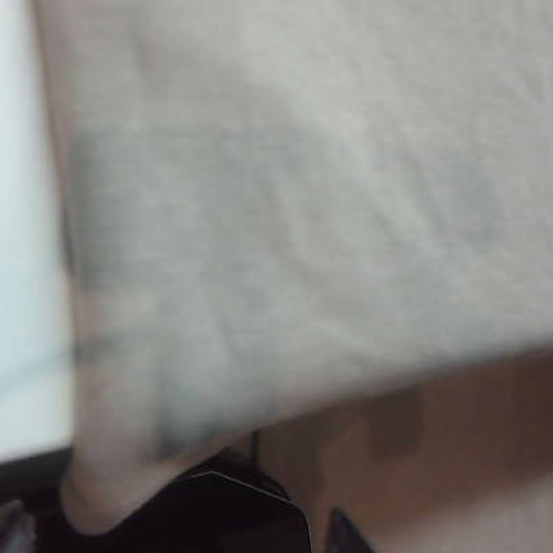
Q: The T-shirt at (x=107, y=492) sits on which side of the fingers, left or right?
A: It's left for the T-shirt at (x=107, y=492).
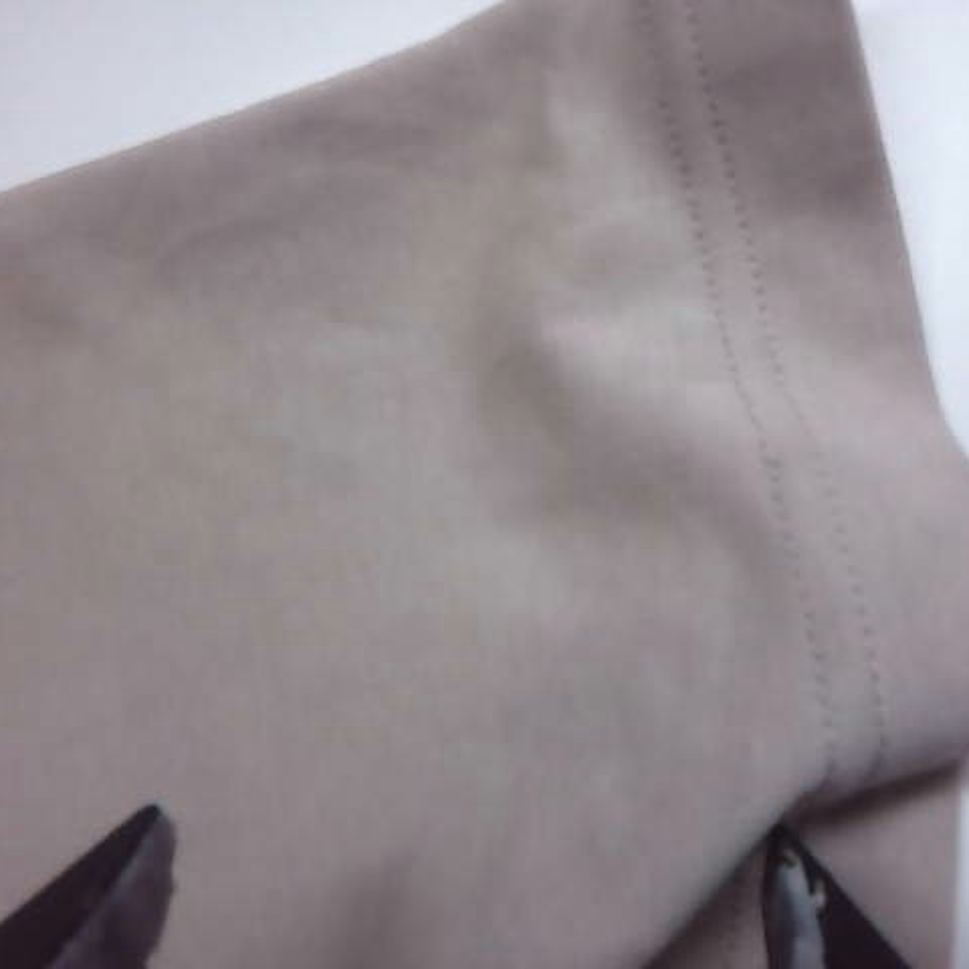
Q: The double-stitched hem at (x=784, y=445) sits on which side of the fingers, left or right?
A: It's right for the double-stitched hem at (x=784, y=445).
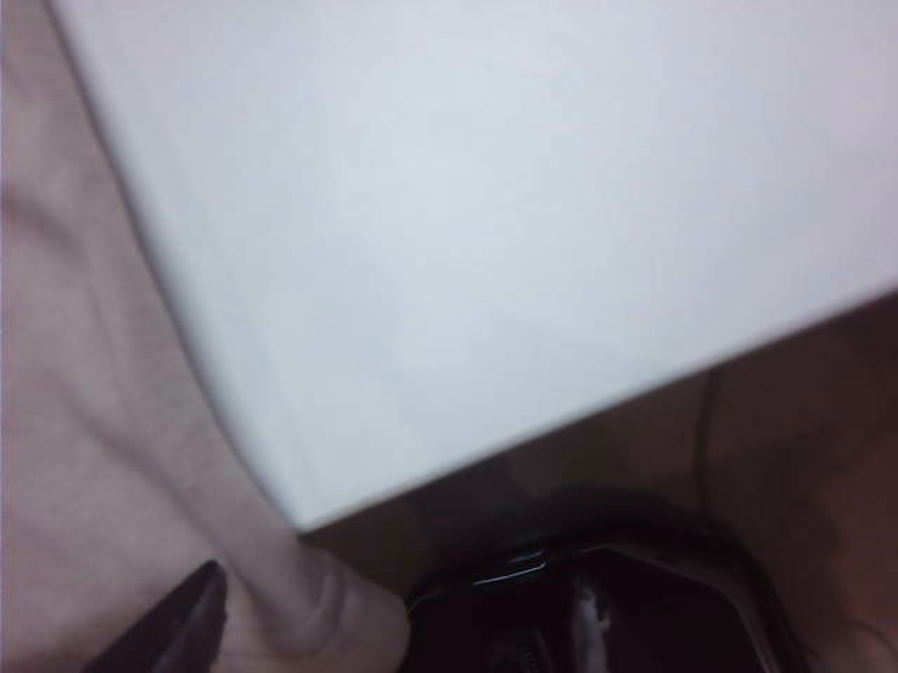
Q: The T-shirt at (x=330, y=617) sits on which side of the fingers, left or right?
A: It's left for the T-shirt at (x=330, y=617).
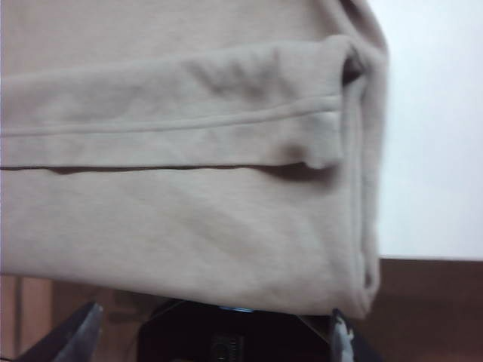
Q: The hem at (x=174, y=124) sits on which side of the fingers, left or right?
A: It's left for the hem at (x=174, y=124).
